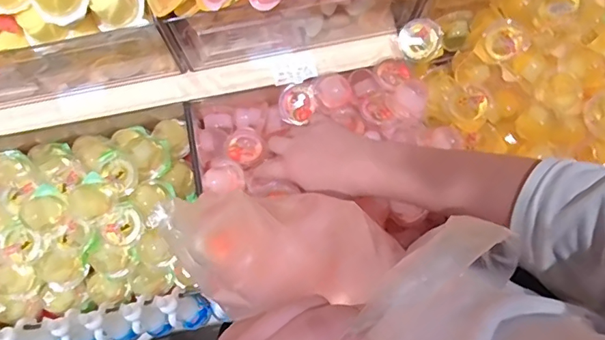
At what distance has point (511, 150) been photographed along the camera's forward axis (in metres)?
0.584

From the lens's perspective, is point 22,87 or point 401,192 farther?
point 22,87

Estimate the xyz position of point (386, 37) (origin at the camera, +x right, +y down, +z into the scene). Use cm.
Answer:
(11.6, -18.2, 66.0)

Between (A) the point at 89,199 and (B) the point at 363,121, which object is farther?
(B) the point at 363,121

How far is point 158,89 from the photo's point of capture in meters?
0.647

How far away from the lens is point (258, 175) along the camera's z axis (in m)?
0.587

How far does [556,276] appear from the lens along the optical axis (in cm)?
41.4

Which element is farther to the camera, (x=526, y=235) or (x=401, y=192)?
(x=401, y=192)

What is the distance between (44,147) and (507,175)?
1.935 feet

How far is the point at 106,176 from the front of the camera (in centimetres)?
58.8

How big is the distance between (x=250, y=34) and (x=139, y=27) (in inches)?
5.72

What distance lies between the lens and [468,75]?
1.970 feet

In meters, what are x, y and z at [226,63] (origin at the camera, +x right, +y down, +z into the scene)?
(-0.103, -0.144, 0.644)

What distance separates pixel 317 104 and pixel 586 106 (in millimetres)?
331

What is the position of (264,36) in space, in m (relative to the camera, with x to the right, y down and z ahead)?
(-0.050, -0.176, 0.629)

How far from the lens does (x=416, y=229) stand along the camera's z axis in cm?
62.0

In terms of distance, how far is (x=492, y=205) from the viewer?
0.414 meters

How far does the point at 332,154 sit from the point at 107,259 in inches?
12.22

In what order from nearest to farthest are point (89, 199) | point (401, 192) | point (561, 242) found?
point (561, 242) < point (401, 192) < point (89, 199)

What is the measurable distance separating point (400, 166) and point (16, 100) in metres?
0.510

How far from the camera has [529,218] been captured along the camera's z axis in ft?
1.308

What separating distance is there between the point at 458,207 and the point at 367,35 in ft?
1.025

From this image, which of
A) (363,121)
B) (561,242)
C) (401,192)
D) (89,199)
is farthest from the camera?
(363,121)
